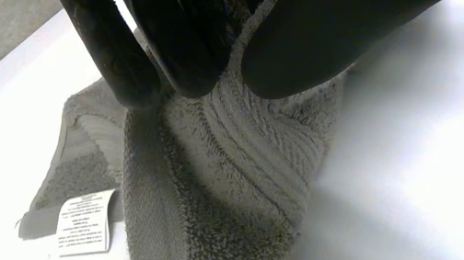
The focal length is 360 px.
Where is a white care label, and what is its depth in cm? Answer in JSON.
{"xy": [82, 225], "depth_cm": 23.8}
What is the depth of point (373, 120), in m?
0.201
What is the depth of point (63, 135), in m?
0.331
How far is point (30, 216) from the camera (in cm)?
28.0
